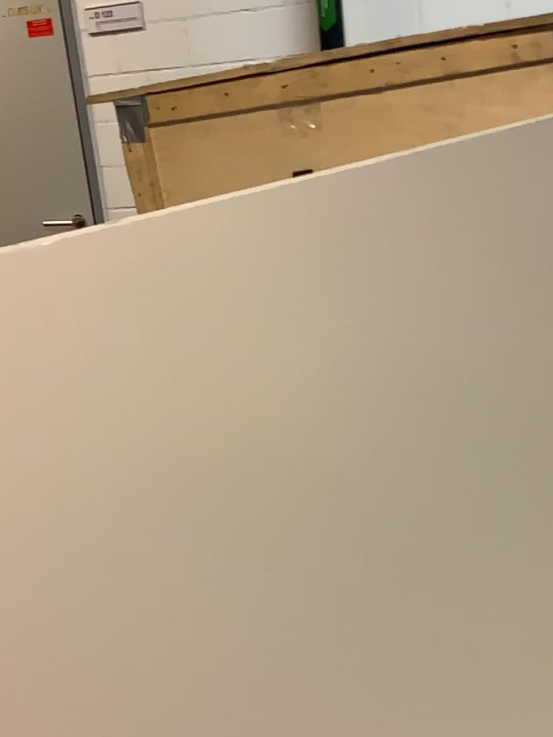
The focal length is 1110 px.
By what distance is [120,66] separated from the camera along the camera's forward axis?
3.78m

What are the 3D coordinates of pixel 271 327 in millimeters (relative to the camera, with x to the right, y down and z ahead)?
(-4, -44, 1216)

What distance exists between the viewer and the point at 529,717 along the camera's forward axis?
1599 millimetres

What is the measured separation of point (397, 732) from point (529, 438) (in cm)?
46

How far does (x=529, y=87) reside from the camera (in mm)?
1743

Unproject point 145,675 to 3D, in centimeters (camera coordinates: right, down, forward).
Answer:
(-13, 30, 110)

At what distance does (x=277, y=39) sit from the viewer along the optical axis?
3.53m

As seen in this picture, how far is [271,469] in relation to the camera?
4.01 feet

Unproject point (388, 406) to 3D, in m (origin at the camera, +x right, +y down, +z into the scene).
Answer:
(0.14, 0.05, 1.36)

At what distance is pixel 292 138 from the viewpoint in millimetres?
1894

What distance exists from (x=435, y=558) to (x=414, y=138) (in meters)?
0.72

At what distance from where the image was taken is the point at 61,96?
3.88 metres

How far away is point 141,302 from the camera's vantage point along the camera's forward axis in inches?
43.0

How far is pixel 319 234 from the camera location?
1.26m
